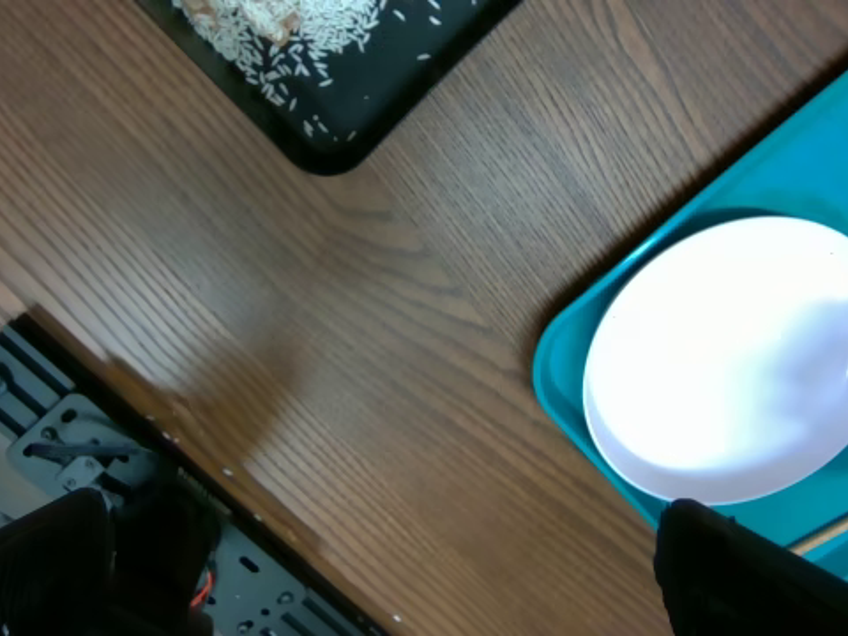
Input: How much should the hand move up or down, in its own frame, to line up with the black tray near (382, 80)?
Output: 5.3 centimeters up
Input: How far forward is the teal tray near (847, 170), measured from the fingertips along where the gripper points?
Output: 25.8 centimeters
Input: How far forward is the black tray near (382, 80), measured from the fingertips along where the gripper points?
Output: 25.3 centimeters
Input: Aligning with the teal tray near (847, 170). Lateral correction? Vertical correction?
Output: 26.2 centimeters right, then 0.6 centimeters up
